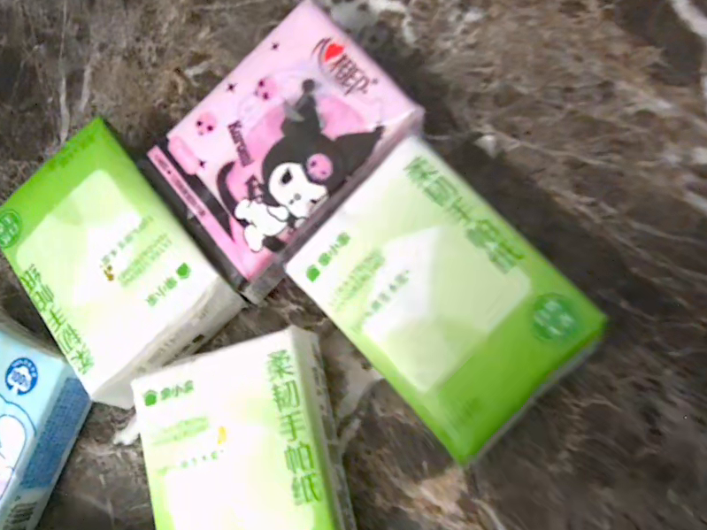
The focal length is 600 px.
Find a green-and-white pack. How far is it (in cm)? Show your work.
Pixel: (441, 292)
Endpoints: (348, 198), (537, 395)
Span in the image = √((537 − 348)² + (395 − 198)²) = 273 px
Real span ≈ 7.1 cm
Depth = focal length × real span / span in the image = 600 × 7.1 / 273 = 15.6 cm
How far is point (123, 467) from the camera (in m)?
0.205
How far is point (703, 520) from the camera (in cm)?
16.3
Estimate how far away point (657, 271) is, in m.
0.175
